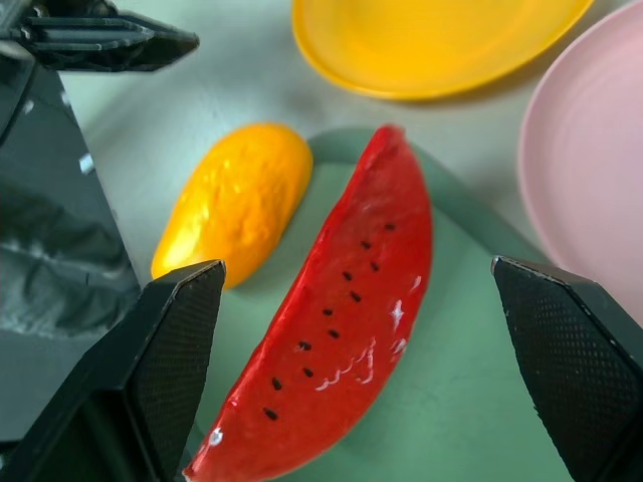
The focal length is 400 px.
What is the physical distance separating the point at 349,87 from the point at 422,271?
137 millimetres

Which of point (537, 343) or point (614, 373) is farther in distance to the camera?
point (537, 343)

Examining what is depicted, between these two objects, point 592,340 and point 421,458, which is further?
point 421,458

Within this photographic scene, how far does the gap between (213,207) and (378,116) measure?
12.5cm

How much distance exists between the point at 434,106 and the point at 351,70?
6.7 centimetres

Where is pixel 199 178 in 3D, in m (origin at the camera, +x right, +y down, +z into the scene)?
(-0.064, -0.034, 0.218)

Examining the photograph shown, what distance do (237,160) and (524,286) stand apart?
0.548 feet

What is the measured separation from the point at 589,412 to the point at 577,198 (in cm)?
17.2

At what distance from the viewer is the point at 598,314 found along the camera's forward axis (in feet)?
0.218

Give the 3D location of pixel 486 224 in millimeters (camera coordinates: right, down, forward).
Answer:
(93, -9, 216)

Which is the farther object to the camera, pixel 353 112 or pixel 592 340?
pixel 353 112

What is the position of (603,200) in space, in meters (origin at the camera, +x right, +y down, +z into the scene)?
(0.147, -0.021, 0.200)

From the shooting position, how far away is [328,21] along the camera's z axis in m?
0.299

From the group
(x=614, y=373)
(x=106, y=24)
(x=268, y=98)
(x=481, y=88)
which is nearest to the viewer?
(x=614, y=373)

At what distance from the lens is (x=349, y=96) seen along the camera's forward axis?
0.274 metres

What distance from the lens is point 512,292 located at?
9.2cm

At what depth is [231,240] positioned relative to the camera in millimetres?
209

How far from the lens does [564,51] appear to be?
0.692ft

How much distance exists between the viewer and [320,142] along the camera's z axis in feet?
0.884

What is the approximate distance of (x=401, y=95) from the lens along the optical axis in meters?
0.246

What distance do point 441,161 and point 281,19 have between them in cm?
18.9

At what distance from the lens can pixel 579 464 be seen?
68mm

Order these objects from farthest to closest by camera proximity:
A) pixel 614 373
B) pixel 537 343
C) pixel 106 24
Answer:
1. pixel 106 24
2. pixel 537 343
3. pixel 614 373
